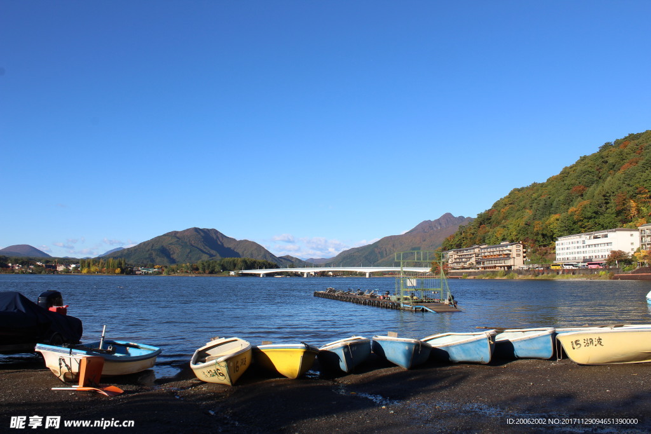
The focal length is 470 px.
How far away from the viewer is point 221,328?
3256 cm

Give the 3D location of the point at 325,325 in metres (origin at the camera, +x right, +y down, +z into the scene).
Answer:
(-0.02, 8.43, 36.66)

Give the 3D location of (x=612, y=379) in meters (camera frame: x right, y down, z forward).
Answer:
(8.48, 4.81, 13.89)

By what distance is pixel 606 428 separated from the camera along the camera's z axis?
10047mm

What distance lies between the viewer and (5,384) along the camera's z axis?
1457 centimetres

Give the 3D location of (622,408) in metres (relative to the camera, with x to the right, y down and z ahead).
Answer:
(7.14, 4.60, 11.29)

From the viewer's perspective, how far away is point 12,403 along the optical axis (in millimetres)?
12266

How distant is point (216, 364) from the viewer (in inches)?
562

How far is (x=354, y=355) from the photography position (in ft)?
53.9

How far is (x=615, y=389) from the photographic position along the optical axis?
12828mm

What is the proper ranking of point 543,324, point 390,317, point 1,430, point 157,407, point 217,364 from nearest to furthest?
point 1,430 < point 157,407 < point 217,364 < point 543,324 < point 390,317

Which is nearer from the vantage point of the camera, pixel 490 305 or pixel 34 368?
pixel 34 368

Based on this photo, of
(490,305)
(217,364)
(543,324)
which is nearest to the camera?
(217,364)

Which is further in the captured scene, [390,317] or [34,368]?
[390,317]

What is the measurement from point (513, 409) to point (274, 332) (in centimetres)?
2145

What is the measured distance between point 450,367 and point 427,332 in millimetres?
13610

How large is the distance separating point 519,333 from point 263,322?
76.4 feet

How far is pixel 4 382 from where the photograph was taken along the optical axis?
48.8ft

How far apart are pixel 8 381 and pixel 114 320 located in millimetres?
24112

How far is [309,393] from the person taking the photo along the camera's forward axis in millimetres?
13719

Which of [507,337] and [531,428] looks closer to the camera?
[531,428]

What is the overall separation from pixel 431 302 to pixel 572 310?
13221mm

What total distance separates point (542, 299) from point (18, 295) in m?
61.9
